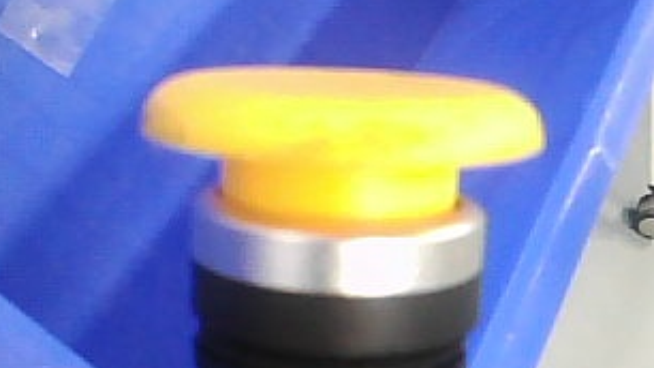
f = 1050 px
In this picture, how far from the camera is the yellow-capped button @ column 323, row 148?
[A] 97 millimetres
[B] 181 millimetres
[A] 97 millimetres
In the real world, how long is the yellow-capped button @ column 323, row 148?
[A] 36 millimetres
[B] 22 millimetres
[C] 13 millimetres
[A] 36 millimetres
